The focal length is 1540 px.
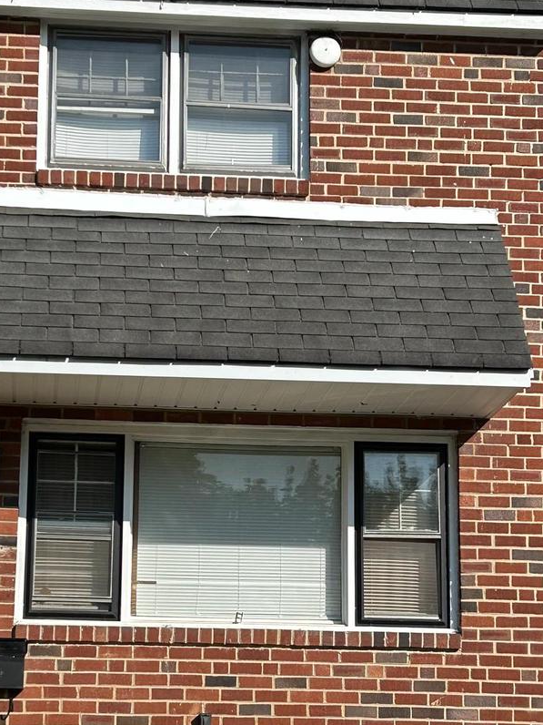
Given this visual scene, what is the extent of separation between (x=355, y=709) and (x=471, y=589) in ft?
3.66

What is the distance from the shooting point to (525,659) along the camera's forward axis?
33.4 feet

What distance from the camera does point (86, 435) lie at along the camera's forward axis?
10.2 m

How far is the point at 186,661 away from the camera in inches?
390

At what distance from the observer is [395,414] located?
409 inches

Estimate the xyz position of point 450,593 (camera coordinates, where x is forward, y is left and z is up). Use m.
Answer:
(10.23, -1.19, -1.53)

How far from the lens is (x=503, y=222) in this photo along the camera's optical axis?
11.0 m

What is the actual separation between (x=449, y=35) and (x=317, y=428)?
10.2 ft

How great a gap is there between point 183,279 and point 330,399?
1256 millimetres

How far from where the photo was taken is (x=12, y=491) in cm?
998

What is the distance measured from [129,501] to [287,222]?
89.7 inches

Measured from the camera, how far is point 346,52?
11.3 metres

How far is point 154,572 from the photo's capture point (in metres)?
10.2

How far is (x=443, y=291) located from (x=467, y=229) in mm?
773

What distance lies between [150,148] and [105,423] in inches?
84.3

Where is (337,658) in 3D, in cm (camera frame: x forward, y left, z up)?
(1002, -43, -194)

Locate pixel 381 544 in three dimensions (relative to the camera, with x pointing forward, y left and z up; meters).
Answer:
(10.34, -0.74, -1.22)

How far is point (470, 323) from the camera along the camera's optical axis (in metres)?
10.0
